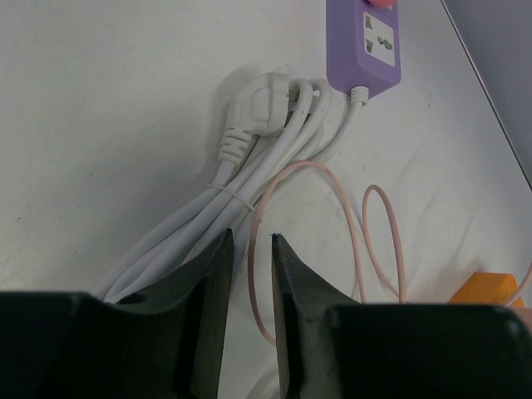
Query: Tell me the gap between the fingertips and the purple power strip. Give it in cm.
Result: 15.3 centimetres
